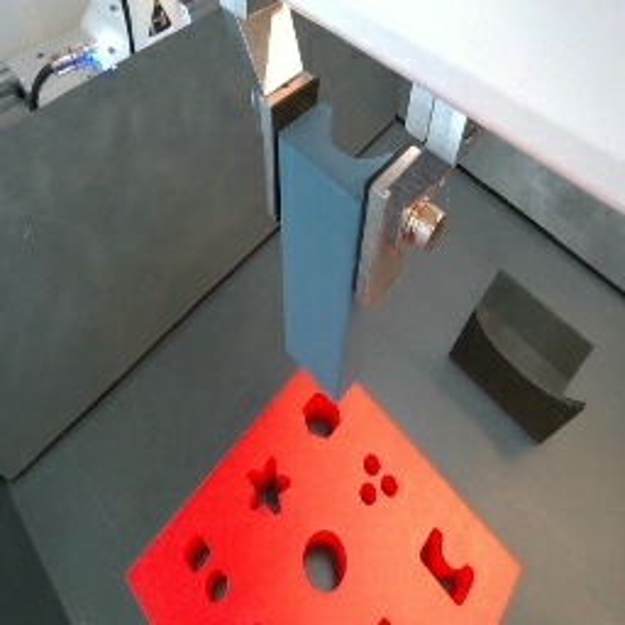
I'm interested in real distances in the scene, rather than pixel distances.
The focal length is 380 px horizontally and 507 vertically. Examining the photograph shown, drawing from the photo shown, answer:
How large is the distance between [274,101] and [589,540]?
1.450ft

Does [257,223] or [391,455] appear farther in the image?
[257,223]

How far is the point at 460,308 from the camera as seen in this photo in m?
0.485

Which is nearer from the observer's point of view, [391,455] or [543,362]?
[391,455]

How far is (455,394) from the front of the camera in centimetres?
43.5

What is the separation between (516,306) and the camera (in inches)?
18.20

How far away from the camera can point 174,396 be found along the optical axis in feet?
1.363

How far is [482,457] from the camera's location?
15.96 inches

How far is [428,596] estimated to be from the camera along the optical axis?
0.998ft

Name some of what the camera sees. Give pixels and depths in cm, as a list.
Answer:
- flat red board (318, 526): 32.2 cm

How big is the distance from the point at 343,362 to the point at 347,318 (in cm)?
2.6

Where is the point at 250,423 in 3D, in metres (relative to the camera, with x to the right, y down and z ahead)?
(-0.058, 0.087, 0.408)

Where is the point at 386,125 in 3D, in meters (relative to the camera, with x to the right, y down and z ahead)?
(0.132, -0.230, 0.617)

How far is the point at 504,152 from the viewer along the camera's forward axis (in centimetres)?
53.1

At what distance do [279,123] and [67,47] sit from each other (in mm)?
720

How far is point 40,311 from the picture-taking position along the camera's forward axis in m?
0.368

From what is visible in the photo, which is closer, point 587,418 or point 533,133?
point 533,133

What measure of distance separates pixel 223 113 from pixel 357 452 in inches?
12.97
